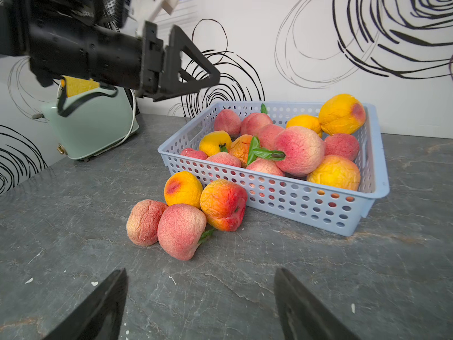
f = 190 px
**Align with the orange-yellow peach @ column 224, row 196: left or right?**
The orange-yellow peach @ column 224, row 196? right.

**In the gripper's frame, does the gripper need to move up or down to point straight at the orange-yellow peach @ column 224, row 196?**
It's down in the gripper's frame.

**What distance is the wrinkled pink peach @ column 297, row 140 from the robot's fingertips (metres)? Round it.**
0.23 meters from the fingertips.

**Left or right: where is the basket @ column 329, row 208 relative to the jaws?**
The basket? right.

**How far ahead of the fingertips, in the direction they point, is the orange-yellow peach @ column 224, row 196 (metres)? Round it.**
Looks like 0.16 meters.

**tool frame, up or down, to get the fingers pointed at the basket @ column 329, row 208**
Move the gripper down.

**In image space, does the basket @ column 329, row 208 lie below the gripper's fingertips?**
No.

